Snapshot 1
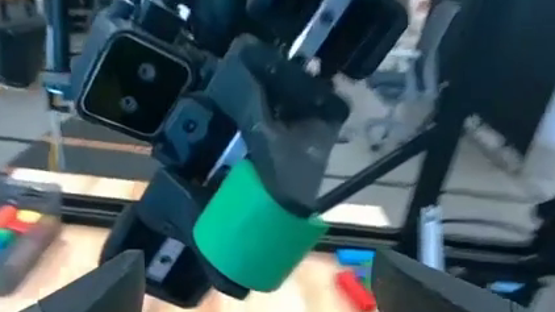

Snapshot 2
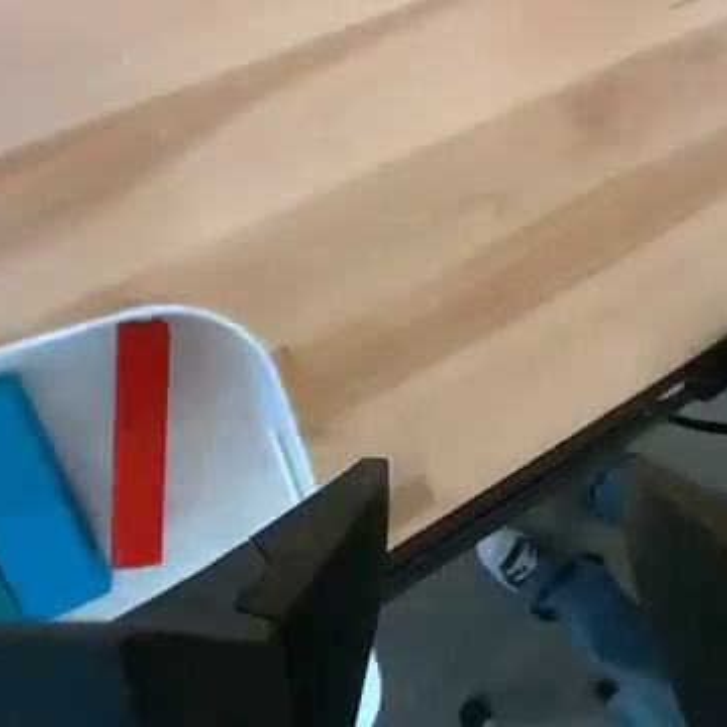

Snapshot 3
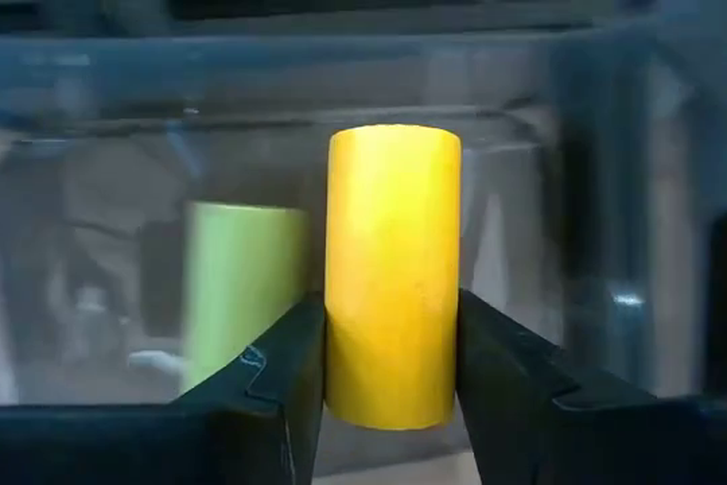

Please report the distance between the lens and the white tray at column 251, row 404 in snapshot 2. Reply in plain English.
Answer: Depth: 9.3 inches.
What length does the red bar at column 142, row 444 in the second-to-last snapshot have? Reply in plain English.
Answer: I'd say 3.4 inches.
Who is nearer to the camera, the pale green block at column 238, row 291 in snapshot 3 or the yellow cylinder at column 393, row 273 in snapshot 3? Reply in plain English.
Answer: It looks like the yellow cylinder is nearer.
